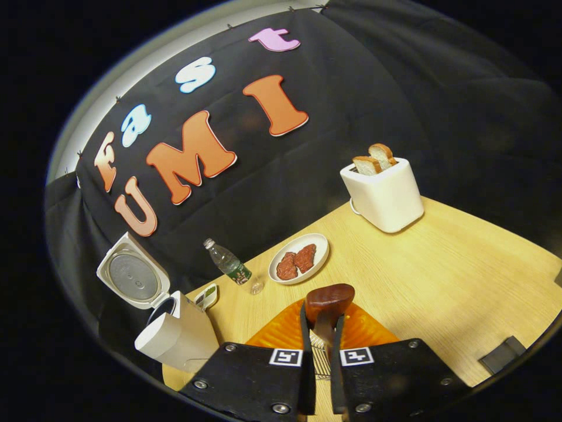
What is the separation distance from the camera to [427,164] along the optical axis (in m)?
0.65

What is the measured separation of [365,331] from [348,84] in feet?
2.74

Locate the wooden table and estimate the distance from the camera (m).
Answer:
(458, 281), 0.175 m

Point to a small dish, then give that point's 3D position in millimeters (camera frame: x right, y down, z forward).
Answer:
(206, 295), at (-326, 386, 661)

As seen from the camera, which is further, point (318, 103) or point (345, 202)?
point (345, 202)

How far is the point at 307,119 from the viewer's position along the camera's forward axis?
0.61m

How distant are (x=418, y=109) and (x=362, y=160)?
0.54 m

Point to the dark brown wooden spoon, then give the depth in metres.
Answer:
(328, 299), 0.098 metres

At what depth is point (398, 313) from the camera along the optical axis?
0.685 ft

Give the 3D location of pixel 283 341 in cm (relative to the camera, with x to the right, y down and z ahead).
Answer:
(-0.3, 7.9, 7.7)

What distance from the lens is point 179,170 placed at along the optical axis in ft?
2.16

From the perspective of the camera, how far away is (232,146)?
0.64 meters

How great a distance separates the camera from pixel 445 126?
17.25 inches

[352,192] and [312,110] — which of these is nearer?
[352,192]

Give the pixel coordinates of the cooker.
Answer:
(176, 336)

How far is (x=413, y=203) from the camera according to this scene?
1.094 ft

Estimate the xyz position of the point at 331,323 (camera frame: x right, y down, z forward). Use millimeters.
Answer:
(28, 82, 96)

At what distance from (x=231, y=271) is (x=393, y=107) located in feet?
2.99

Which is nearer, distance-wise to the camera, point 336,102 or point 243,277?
point 243,277

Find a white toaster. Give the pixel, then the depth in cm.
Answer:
[384, 193], 32.8 cm

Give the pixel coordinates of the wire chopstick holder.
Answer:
(321, 358)

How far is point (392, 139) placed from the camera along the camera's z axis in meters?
0.63

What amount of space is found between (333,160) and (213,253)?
550 millimetres
